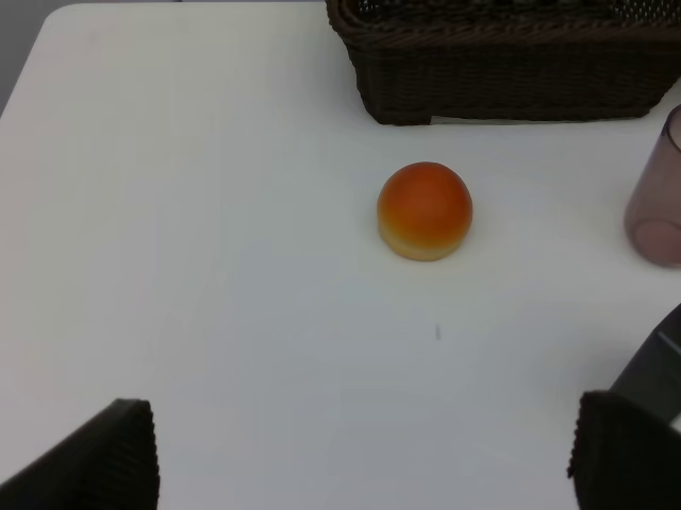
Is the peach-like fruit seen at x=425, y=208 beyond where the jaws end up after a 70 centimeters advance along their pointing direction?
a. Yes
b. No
b
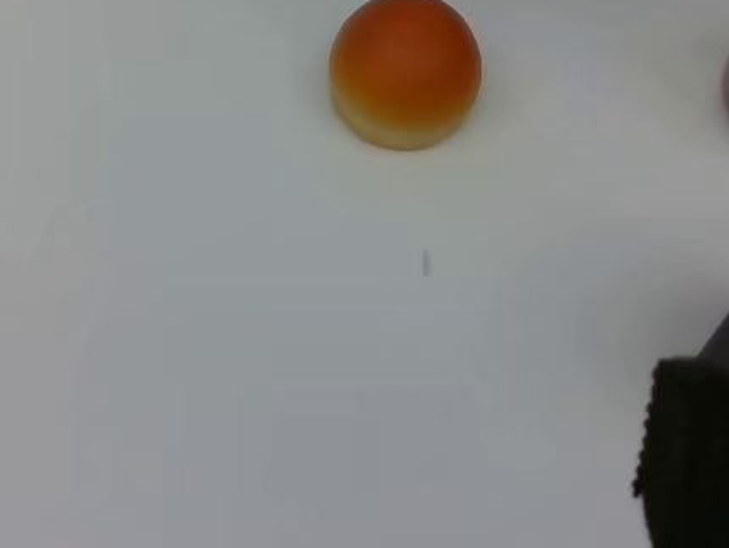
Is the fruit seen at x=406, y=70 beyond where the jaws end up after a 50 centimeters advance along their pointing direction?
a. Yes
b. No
b
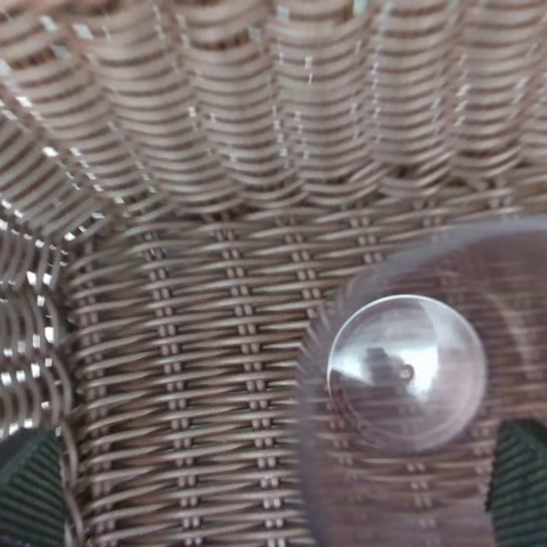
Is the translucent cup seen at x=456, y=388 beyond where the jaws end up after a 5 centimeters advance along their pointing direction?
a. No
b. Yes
b
